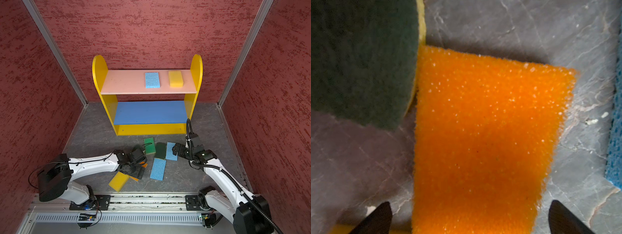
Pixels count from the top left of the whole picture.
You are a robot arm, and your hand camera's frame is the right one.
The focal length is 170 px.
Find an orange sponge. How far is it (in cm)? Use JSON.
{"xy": [480, 148], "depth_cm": 8.2}
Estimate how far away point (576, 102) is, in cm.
9.8
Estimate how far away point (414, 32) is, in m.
0.065
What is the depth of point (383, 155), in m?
0.102
